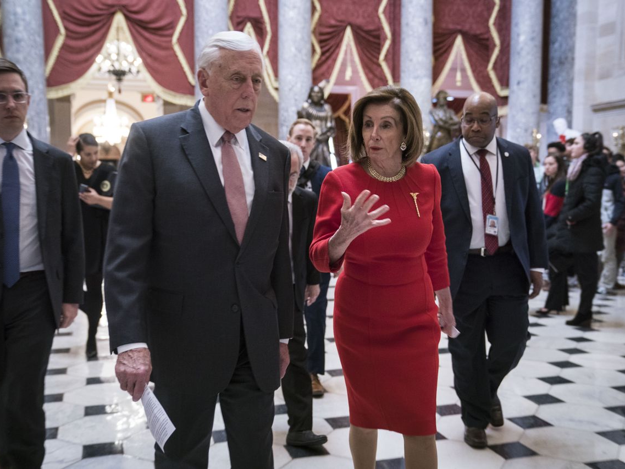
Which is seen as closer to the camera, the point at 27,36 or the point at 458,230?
the point at 458,230

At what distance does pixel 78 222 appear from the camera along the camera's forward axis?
2.68 meters

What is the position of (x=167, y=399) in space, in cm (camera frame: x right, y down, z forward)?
(-44, 50, 182)

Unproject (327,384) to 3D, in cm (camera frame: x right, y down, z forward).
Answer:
(11, 108, 432)

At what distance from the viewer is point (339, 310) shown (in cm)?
232

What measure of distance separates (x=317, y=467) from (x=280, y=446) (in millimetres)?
322

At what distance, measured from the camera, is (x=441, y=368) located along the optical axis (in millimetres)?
4746

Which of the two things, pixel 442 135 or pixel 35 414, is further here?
pixel 442 135

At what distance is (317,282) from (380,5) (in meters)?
11.3

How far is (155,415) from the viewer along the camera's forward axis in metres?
1.60

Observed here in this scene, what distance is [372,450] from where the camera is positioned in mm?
2317

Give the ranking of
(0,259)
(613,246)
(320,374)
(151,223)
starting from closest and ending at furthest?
(151,223) < (0,259) < (320,374) < (613,246)

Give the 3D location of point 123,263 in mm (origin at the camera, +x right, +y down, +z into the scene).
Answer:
(-529, 80, 1662)

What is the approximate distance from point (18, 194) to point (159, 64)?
10.3 meters

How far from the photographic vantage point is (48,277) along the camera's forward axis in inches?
97.9

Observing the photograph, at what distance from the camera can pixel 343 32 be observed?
42.9 feet

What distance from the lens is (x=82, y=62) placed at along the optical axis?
11618 millimetres

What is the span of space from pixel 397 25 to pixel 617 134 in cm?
523

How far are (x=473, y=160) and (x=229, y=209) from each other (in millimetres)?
1765

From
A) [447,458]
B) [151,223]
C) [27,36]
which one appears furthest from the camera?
[27,36]

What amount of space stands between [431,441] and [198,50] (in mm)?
11111

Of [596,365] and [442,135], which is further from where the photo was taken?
[442,135]

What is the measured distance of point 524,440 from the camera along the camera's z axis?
329 centimetres
